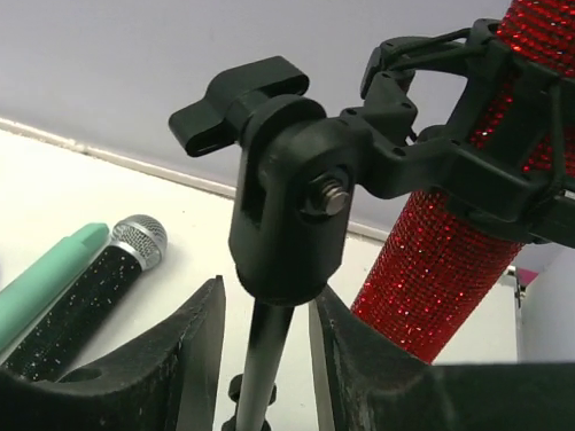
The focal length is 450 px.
(1) Pixel 293,352 vs pixel 186,396: is the first one nearer the camera? True or false?
Solution: False.
(2) Depth reading at pixel 440,17?
Solution: Around 34.7 cm.
(3) How far does pixel 171,391 sit from pixel 130,153?
Solution: It's about 49.3 cm.
(4) Which of these two is further from the camera: pixel 562,261, pixel 130,153?
Solution: Pixel 130,153, I'd say.
(5) Between pixel 440,17 and pixel 293,352, what's the distance?
Solution: Estimated: 29.5 cm.
(6) Do you think pixel 171,391 or pixel 371,242 is closer to the camera?
Solution: That would be pixel 171,391.
